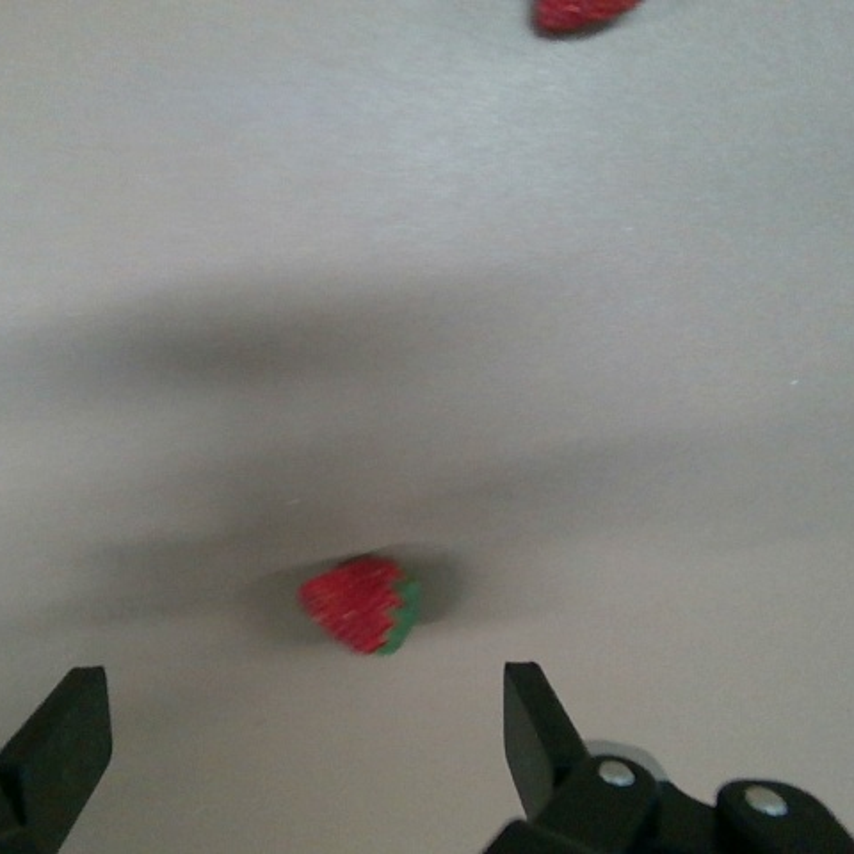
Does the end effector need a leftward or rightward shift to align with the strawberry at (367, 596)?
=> right
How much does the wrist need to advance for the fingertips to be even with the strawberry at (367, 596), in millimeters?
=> 59
